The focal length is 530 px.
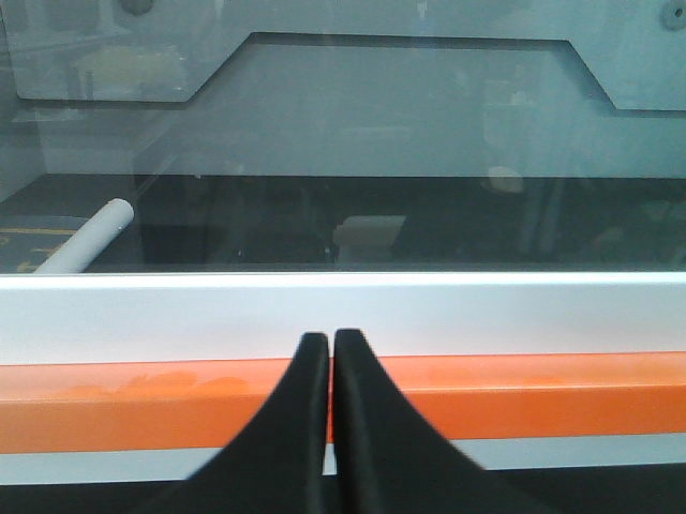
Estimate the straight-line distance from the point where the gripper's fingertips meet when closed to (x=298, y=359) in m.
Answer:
0.022

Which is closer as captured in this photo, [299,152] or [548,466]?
[548,466]

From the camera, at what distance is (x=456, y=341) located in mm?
221

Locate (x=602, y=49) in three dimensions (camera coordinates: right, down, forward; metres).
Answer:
(0.437, -0.295, 0.857)

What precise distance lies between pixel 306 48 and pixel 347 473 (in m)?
0.843

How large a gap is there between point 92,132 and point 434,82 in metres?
0.571

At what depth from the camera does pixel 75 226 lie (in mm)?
716

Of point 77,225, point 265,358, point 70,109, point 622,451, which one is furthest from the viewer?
point 70,109

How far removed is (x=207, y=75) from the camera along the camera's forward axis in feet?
2.756

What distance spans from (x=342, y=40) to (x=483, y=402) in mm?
749

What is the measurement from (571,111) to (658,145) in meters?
0.184

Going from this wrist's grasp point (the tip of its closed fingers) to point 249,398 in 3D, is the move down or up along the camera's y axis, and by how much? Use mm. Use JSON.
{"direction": "down", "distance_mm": 32}

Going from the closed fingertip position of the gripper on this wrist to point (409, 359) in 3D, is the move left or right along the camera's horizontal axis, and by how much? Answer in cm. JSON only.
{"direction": "right", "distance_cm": 3.2}

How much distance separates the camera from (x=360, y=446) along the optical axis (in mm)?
73

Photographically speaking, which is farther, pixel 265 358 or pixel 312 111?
pixel 312 111

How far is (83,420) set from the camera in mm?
196

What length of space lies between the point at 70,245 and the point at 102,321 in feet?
1.379

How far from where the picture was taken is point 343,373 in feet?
0.312

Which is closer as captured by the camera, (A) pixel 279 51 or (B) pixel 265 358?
(B) pixel 265 358

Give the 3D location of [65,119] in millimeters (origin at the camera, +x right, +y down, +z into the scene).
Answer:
(-424, -181, 849)

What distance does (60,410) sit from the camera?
0.638 ft

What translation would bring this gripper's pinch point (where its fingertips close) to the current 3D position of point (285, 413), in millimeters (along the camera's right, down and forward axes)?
(-7, -2, -39)

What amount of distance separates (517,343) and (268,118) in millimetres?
728

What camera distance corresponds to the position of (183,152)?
35.69 inches

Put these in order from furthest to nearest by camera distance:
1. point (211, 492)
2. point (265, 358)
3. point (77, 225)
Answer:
point (77, 225) > point (265, 358) > point (211, 492)

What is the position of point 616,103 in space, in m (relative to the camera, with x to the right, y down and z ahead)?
(0.476, -0.215, 0.887)

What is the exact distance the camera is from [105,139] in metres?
0.890
